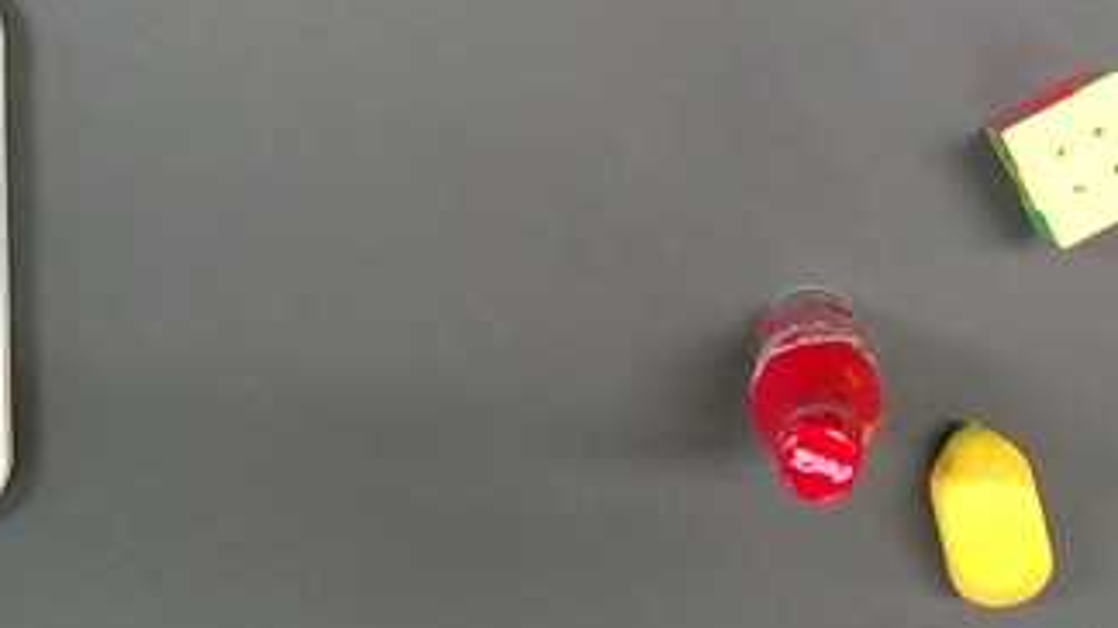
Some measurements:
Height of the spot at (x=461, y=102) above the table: 0.0 centimetres
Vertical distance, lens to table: 60.8 centimetres
